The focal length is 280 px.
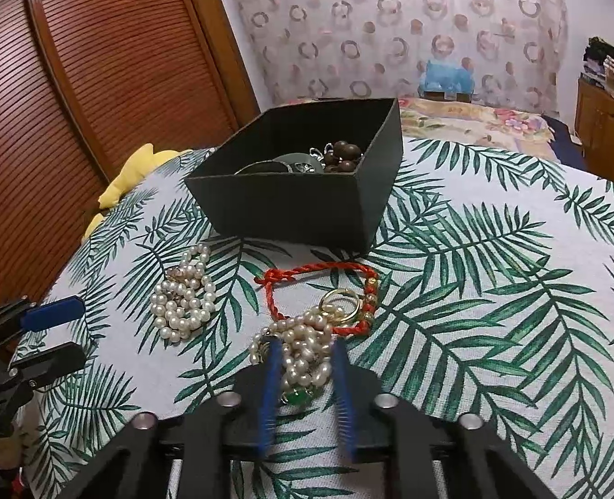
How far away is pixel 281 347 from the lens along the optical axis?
0.355 ft

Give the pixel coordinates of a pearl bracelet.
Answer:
(304, 348)

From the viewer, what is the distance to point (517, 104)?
4.211 ft

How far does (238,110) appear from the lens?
1.301 metres

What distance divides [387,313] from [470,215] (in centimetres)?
9.6

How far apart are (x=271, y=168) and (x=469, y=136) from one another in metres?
0.923

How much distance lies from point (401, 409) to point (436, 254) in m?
0.106

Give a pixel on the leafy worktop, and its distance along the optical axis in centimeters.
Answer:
[514, 335], 10.6 centimeters

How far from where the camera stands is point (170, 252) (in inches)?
8.97

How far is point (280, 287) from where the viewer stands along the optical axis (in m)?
0.167

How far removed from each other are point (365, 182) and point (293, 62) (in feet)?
7.155

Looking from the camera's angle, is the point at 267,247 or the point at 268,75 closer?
the point at 267,247

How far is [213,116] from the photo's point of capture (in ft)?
3.832

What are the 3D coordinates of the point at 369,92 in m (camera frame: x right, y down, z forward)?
(0.443, -1.148, 1.778)

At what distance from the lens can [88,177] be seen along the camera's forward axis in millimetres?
729

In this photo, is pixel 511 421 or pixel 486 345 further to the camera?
pixel 486 345

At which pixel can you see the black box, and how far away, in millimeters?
[309,184], 143 millimeters

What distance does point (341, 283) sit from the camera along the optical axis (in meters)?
0.157

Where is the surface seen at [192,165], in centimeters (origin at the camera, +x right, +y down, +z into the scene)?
(-16.2, -12.3, 36.7)
